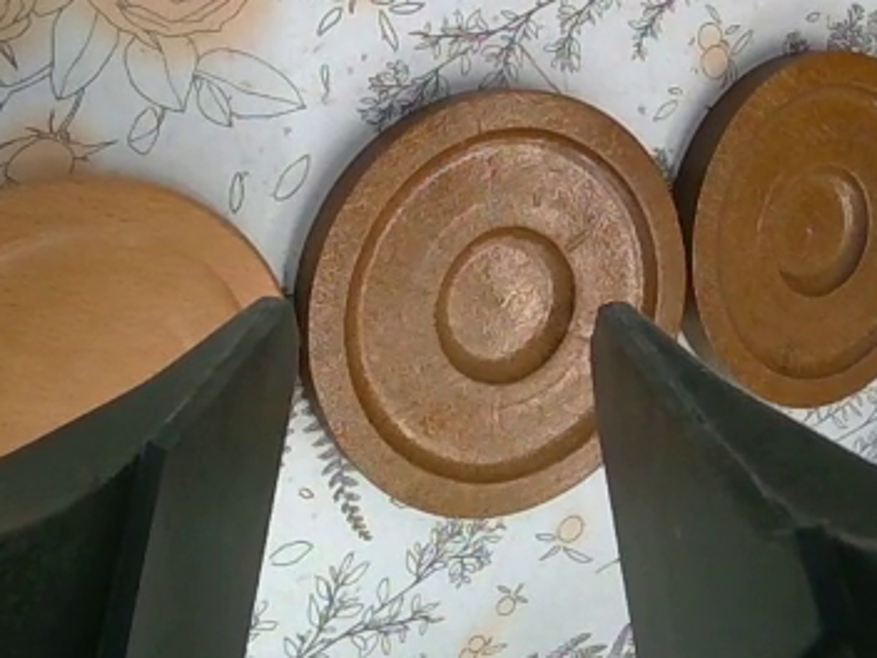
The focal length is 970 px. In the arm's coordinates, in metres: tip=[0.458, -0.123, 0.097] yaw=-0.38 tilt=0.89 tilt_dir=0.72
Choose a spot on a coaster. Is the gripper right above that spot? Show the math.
Coaster: at (467, 252)
Going straight down, the gripper lands at: (267, 243)
Error right in the image ≈ 0.048 m
Error up in the image ≈ -0.006 m
Image right, in the arm's axes = (cos(yaw), sin(yaw)) = (cos(-0.38), sin(-0.38)) = (0.929, -0.371)
Image up, in the arm's axes = (-sin(yaw), cos(yaw)) = (0.371, 0.929)
Move = error right × image right + error up × image up = 0.048 × (0.929, -0.371) + (-0.006) × (0.371, 0.929) = (0.042, -0.023) m
Target = tip + move = (0.458, -0.123) + (0.042, -0.023) = (0.500, -0.146) m
Distance to move = √(0.042² + (-0.023)²) = 0.048 m
Lined up (within 0.02 m)? 0.048 ≥ 0.02, so no
